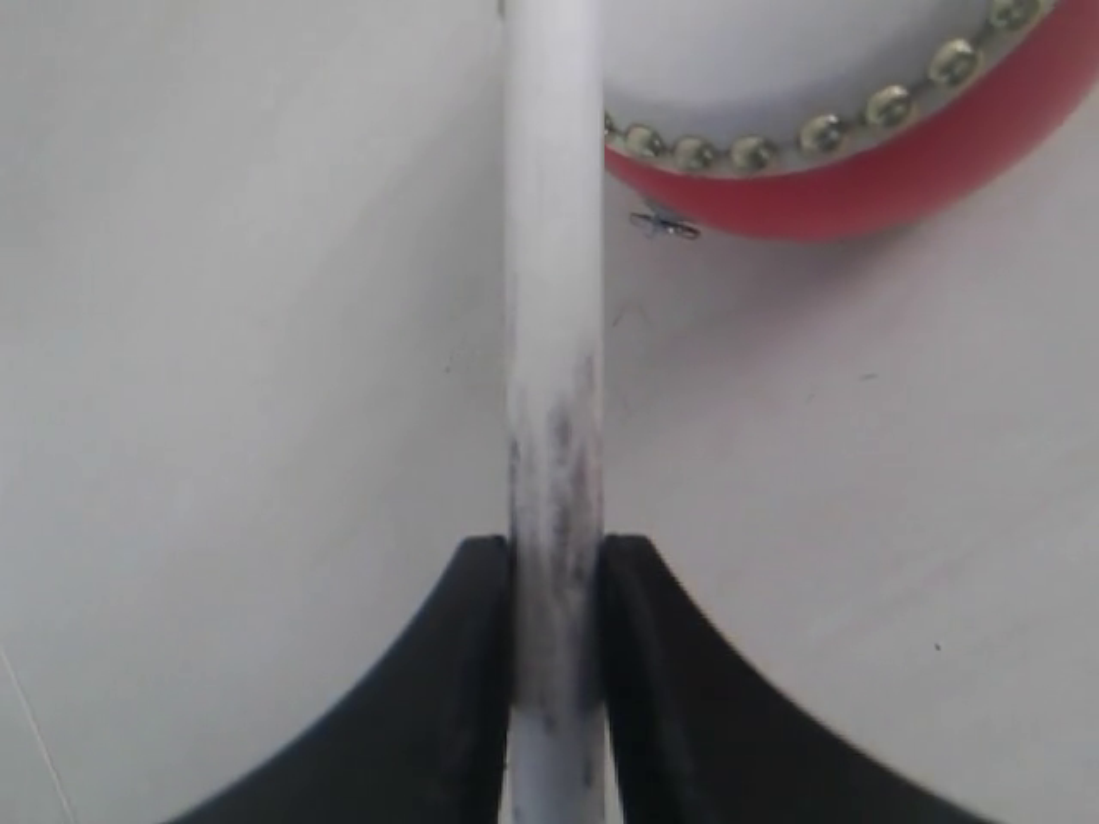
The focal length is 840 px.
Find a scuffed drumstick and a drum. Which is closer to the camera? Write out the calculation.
Scuffed drumstick: at (553, 292), depth ≈ 10.6 cm
Drum: at (842, 181), depth ≈ 16.5 cm
Compare the depths: 10.6 < 16.5
Closer to the camera: scuffed drumstick
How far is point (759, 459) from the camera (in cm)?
26.0
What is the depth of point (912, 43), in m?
0.14
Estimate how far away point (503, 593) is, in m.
0.10
